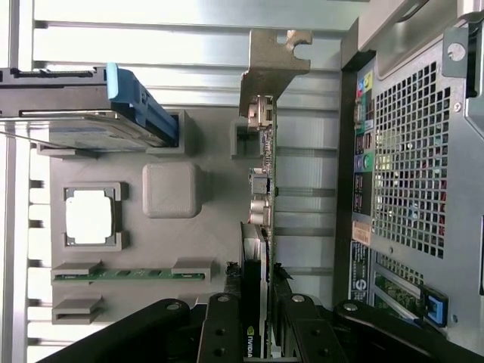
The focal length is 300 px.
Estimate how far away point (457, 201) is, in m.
0.147
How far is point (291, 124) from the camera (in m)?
0.298
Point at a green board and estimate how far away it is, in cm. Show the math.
Pixel: (103, 274)
Endpoints: (57, 275), (202, 273)
Size in pixels = sqrt((202 - 57)^2 + (275 - 273)^2) = 145 px
True size ≈ 13.3 cm
Depth = focal length * true size / size in pixels = 300 * 13.3 / 145 = 27.5 cm
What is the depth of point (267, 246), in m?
0.140
